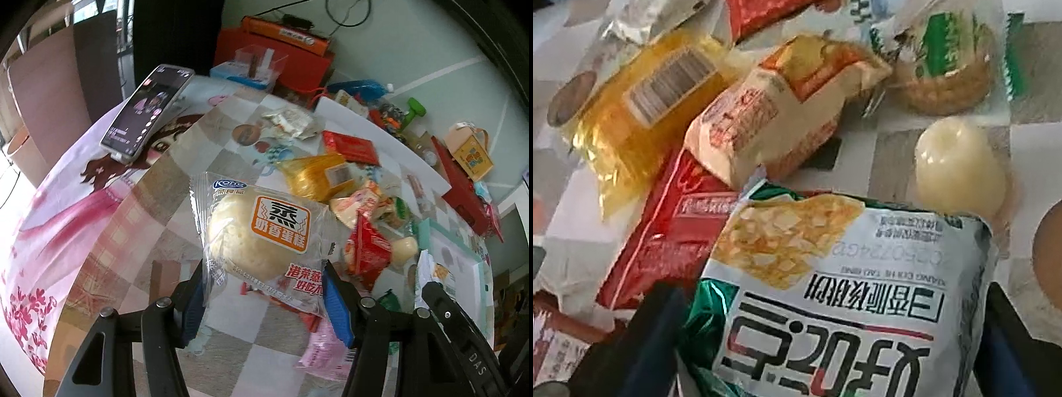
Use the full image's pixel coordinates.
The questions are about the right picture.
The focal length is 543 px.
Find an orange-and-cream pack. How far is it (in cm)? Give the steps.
Pixel: (784, 106)
Endpoints: (753, 68), (820, 146)
Size in the image = sqrt((820 - 753)^2 + (146 - 68)^2) = 103 px
Real size: about 4.6 cm
Depth = focal length * real size / size in the image = 543 * 4.6 / 103 = 24.3 cm
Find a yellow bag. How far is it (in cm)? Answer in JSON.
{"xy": [647, 115], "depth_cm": 25.2}
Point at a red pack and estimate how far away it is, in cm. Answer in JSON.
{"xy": [669, 239], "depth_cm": 18.2}
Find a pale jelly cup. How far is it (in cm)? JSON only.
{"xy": [960, 163], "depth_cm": 18.4}
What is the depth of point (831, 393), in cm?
9.1
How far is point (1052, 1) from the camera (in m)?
0.261
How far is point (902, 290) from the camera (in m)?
0.100
